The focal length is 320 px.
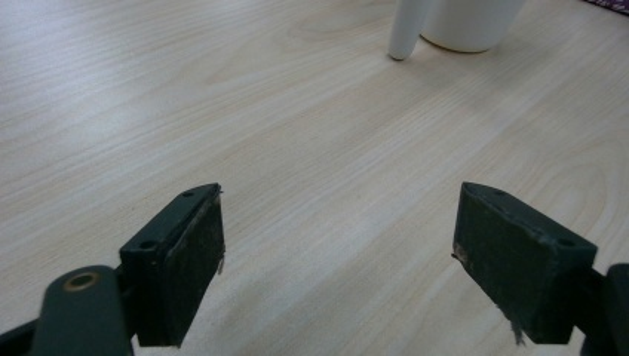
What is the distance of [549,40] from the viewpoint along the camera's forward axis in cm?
25.5

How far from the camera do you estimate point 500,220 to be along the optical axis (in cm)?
7.7

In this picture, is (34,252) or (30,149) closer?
(34,252)

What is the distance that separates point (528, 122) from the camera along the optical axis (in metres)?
0.194

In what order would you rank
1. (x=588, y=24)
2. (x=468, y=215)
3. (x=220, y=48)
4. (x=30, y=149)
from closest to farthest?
(x=468, y=215)
(x=30, y=149)
(x=220, y=48)
(x=588, y=24)

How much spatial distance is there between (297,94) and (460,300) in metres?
0.138

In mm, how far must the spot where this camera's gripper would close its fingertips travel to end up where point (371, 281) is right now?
40

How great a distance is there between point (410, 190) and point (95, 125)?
0.165 m

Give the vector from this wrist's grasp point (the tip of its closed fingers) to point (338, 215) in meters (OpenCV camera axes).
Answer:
(0.001, 0.010, 0.033)

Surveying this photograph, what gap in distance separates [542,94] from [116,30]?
0.955 ft

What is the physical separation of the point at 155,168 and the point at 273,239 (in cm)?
6.9

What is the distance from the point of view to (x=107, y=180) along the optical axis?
148mm

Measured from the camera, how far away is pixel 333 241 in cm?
13.9

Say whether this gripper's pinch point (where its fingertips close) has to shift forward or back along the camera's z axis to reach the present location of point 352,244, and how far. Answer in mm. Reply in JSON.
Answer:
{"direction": "forward", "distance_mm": 25}

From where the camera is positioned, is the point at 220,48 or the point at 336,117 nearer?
the point at 336,117

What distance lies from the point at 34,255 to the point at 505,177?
0.706ft

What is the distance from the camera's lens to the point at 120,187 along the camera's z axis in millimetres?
146

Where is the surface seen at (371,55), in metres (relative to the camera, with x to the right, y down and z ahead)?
(0.039, -0.085, 0.223)

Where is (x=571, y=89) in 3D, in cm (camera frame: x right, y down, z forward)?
(17.5, -6.0, 21.8)

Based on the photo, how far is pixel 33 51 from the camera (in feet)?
0.652

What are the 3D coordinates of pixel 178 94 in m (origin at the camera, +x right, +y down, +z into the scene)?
(-0.079, -0.049, 0.186)

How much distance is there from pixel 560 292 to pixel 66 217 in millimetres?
171

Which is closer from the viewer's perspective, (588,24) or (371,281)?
(371,281)

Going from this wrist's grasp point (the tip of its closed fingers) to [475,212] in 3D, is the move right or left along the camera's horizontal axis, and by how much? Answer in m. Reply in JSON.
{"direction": "right", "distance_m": 0.034}

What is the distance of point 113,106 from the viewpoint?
0.177 m

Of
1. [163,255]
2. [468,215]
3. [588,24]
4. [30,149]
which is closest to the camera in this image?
[163,255]

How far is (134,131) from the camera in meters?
0.167
